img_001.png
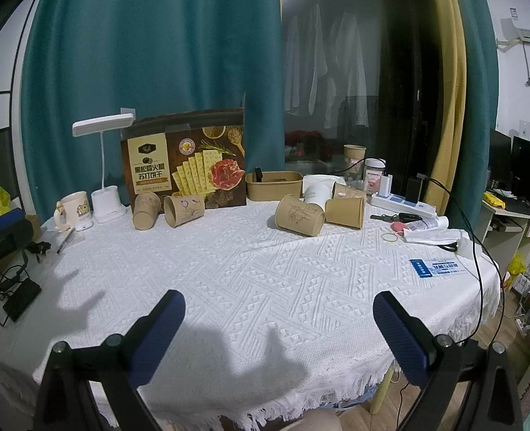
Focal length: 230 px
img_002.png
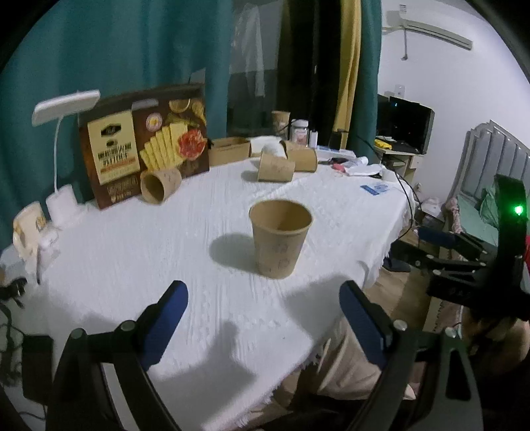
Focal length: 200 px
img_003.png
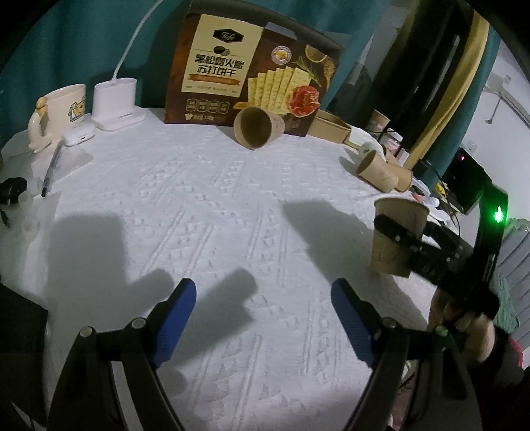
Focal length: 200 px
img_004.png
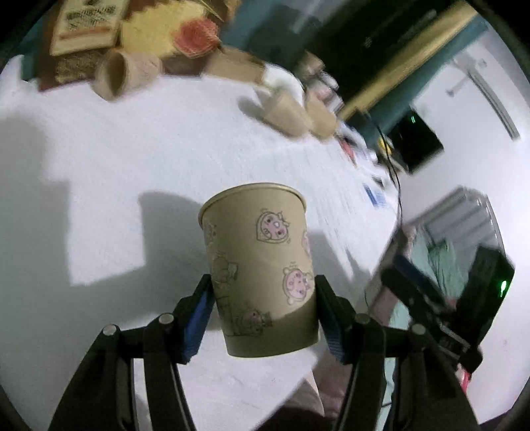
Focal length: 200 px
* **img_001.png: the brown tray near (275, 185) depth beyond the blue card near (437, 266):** 303 millimetres.
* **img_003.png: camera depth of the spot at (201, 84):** 281 millimetres.
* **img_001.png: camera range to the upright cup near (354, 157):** 678 millimetres.
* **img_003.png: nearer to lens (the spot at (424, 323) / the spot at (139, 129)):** The spot at (424, 323).
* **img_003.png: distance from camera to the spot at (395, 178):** 382 millimetres.
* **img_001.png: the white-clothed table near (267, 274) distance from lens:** 355 millimetres.
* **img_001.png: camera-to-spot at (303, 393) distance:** 192 millimetres.
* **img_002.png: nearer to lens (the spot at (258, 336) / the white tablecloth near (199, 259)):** The spot at (258, 336).
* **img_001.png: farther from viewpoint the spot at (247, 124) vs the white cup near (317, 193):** The spot at (247, 124).
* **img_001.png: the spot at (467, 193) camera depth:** 709 millimetres.
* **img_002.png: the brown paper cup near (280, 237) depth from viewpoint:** 211 millimetres.
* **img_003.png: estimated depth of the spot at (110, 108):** 242 millimetres.
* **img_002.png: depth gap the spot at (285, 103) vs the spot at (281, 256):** 987 millimetres.
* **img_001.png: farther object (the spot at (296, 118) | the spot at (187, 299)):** The spot at (296, 118).
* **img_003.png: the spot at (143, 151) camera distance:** 241 millimetres.
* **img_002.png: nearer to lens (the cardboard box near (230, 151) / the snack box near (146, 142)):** The snack box.
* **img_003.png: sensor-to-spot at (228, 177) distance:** 262 millimetres.
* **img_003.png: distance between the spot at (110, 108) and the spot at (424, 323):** 626 millimetres.
